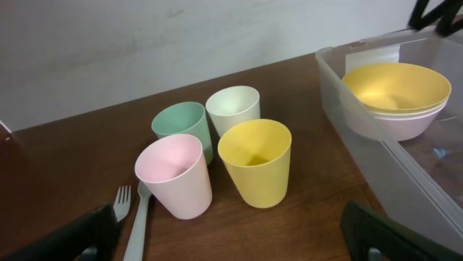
the container at pixel 419,180 left-right offset: right: 13.4 cm
depth of the container at pixel 419,180: 16.6 cm
